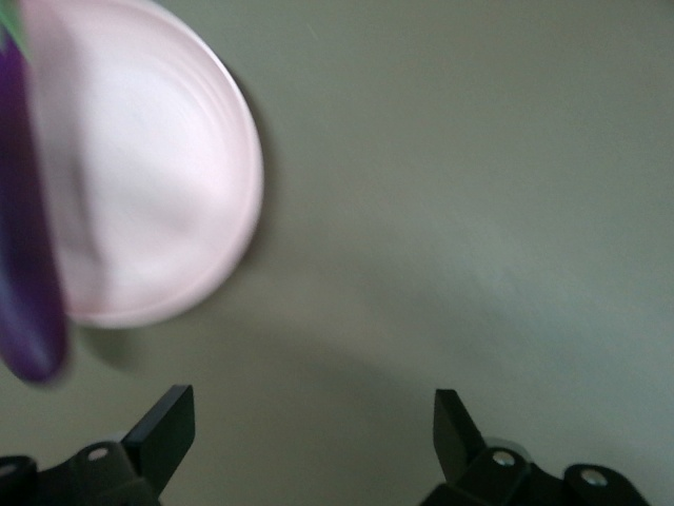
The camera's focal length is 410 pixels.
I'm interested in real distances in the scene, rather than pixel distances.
- What's the length of the vector from the point at (x=562, y=274) to the point at (x=385, y=101)?
- 18.6 cm or so.
- What's the length of the vector from the point at (x=569, y=210) to the point at (x=294, y=410)?
- 25.5 cm or so.
- What's the length of the vector from the point at (x=328, y=415) to the point at (x=293, y=452)?
- 4.1 cm or so.
- is the point at (x=569, y=210) closer than 13 cm to the camera
- no
- Guess how far the point at (x=328, y=415) is from the lens.
- Close to 31.3 cm.
- How far is the point at (x=562, y=274) from me, looking through this camera?
- That's 31.0 cm.
